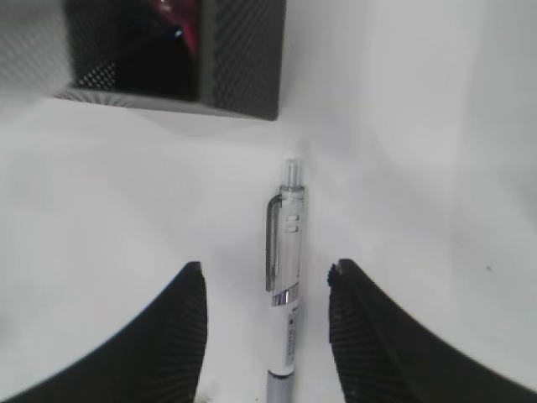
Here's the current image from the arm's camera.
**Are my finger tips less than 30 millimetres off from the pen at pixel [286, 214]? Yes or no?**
no

